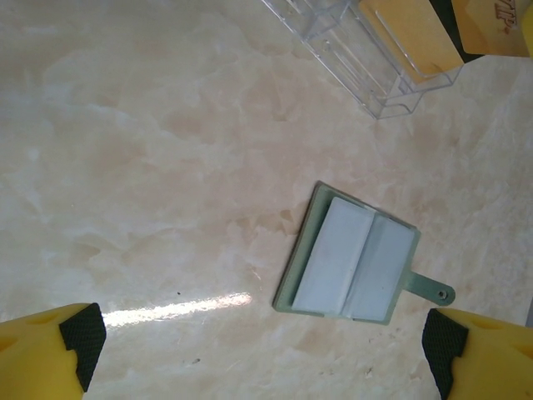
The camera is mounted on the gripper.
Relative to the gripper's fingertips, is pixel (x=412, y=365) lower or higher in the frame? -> In the frame, pixel (x=412, y=365) appears lower than the gripper's fingertips.
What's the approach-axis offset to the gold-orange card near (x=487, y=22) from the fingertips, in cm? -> Looks like 14.7 centimetres.
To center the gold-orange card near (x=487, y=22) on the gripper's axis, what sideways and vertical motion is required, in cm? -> Move the gripper 13.0 centimetres to the right and 8.3 centimetres up.
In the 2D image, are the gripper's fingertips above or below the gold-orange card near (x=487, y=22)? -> In the 2D image, the gripper's fingertips are below the gold-orange card near (x=487, y=22).
